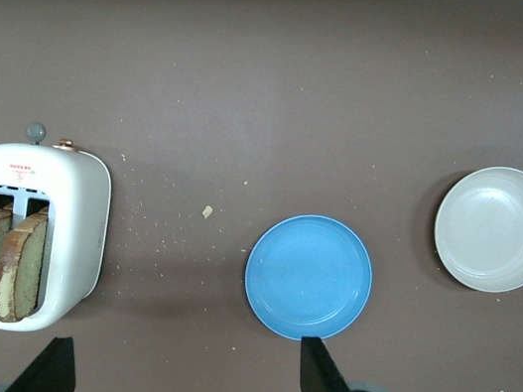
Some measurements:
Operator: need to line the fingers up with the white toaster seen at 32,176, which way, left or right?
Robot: To bring the tool in line with the white toaster seen at 32,176, nudge it left.
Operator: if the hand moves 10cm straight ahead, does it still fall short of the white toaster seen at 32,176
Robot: Yes
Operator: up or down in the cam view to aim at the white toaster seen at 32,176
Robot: For the jaws to point directly at the white toaster seen at 32,176, the camera frame direction is up.
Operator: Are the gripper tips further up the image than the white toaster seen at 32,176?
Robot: No.
